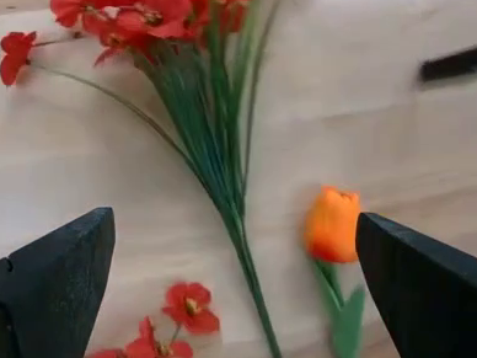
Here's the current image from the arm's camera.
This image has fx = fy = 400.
Is this statement false or true: the red flower at column 187, row 298 is not to the right of the orange flower at column 332, row 218? -> true
To put the red flower at column 187, row 298 on the opposite side of the orange flower at column 332, row 218 in the camera's view, should it be moved left or right? -> right
Ranking the objects by how close they appear to the image's bottom edge, closest first, does the red flower at column 187, row 298 rank above the orange flower at column 332, row 218? -> yes
